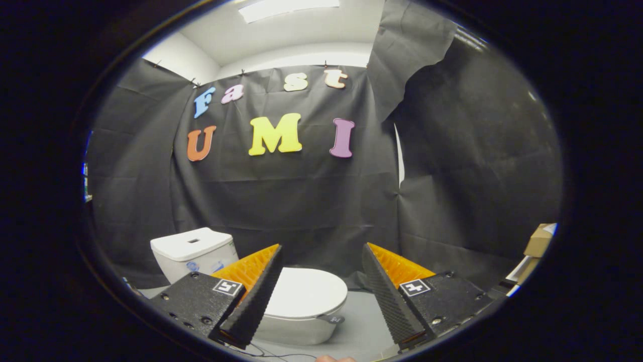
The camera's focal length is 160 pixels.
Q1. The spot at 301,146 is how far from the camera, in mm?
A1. approximately 1089 millimeters

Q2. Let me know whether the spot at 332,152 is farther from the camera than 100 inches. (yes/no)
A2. no

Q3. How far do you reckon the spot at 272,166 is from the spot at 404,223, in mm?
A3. approximately 966 millimeters

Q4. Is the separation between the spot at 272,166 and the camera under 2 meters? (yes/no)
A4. yes

